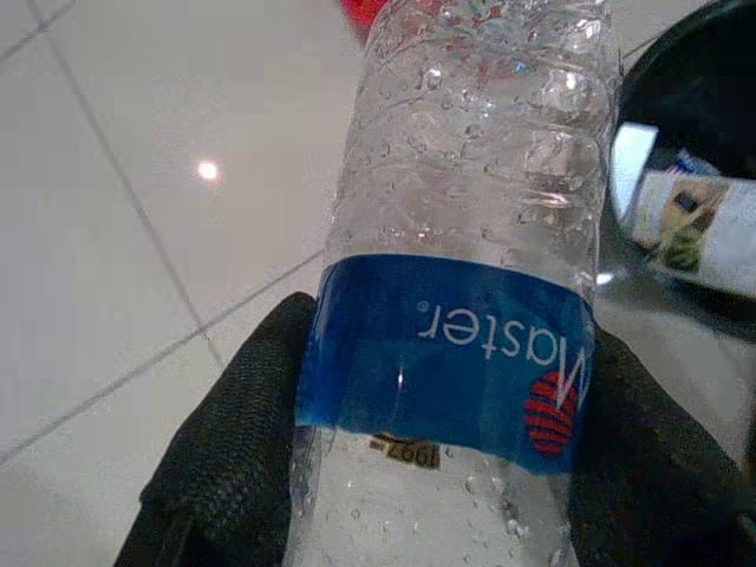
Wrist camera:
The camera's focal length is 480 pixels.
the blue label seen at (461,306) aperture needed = 26 mm.
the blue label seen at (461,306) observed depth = 69 mm.
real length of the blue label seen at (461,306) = 43 mm.
